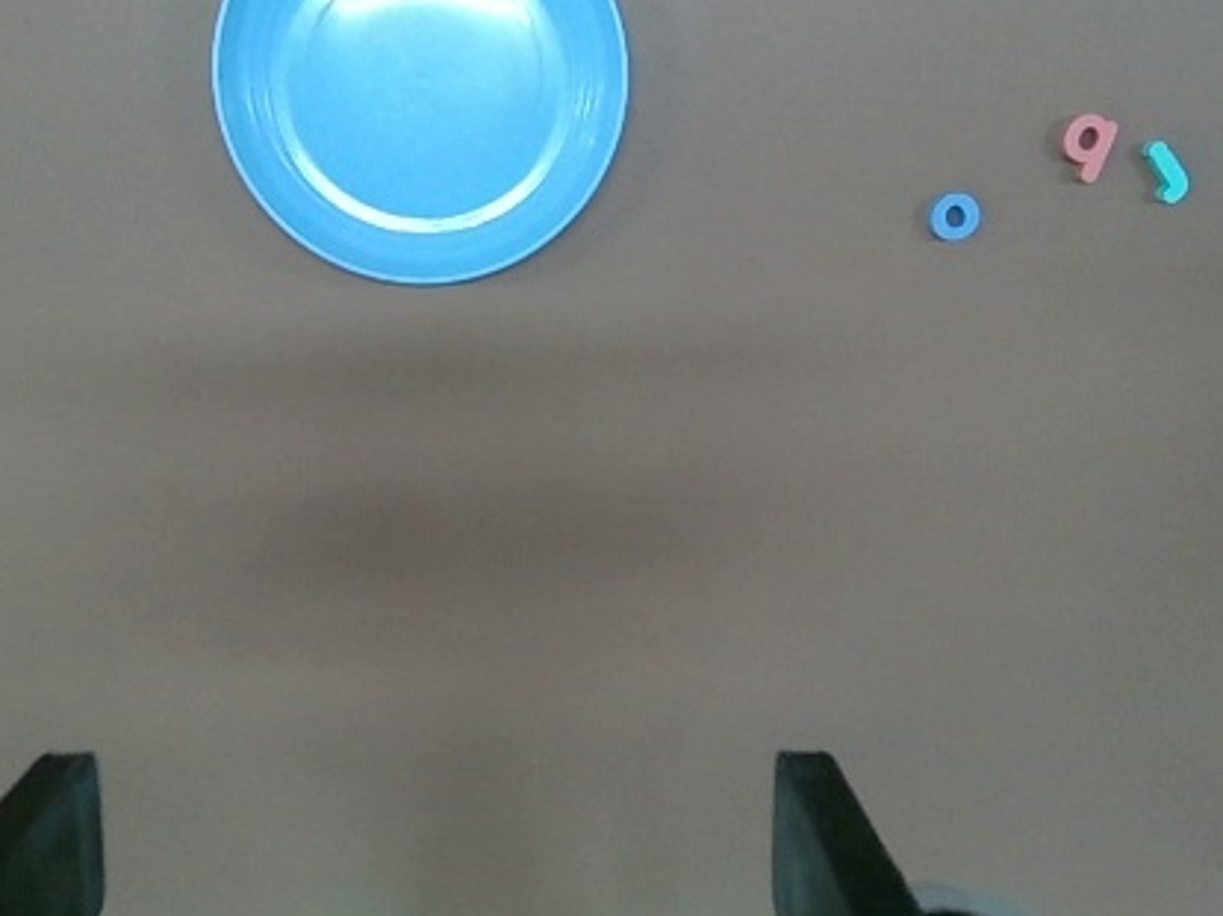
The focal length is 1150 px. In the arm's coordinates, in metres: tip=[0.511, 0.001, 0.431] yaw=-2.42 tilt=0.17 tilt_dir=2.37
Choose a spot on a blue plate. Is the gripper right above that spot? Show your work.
Blue plate: pixel (419, 69)
Going straight down, the gripper lands at: (479, 257)
Error right in the image ~ -0.027 m
Error up in the image ~ 0.092 m
Image right, in the arm's axes = (cos(yaw), sin(yaw)) = (cos(-2.42), sin(-2.42)) = (-0.751, -0.661)
Image up, in the arm's axes = (-sin(yaw), cos(yaw)) = (0.661, -0.751)
Move = error right * image right + error up * image up = -0.027 * (-0.751, -0.661) + 0.092 * (0.661, -0.751) = (0.081, -0.051) m
Target = tip + move = (0.511, 0.001) + (0.081, -0.051) = (0.592, -0.050) m
Length of the move = sqrt(0.081**2 + (-0.051)**2) = 0.096 m
Lined up (within 0.02 m)? 0.096 >= 0.02, so no
